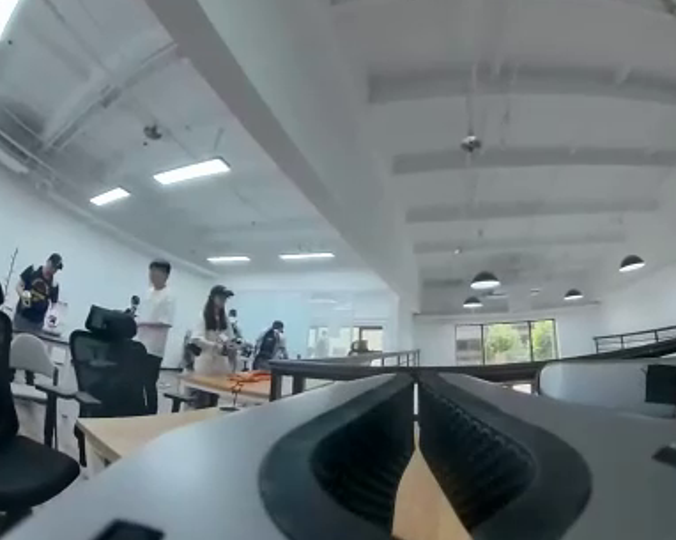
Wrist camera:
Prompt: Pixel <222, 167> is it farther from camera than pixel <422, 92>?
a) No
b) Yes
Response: b

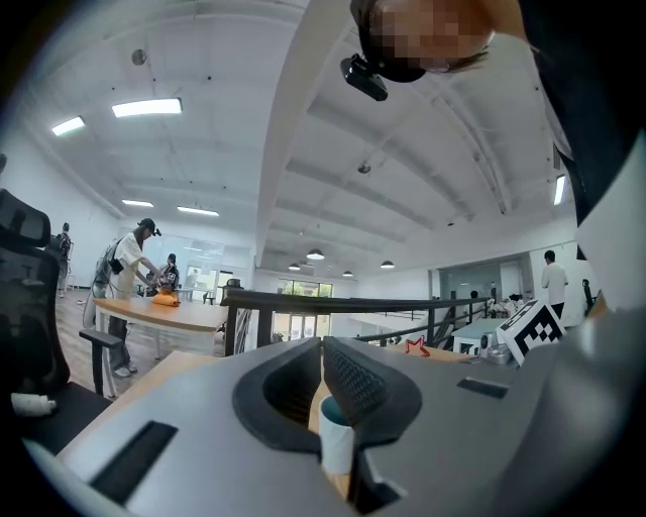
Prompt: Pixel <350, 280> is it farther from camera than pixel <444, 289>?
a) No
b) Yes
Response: b

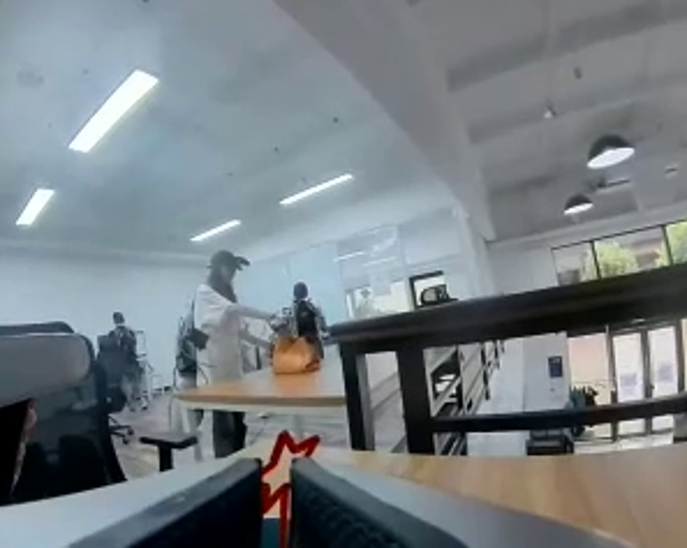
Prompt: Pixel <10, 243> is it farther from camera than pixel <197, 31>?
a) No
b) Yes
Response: b

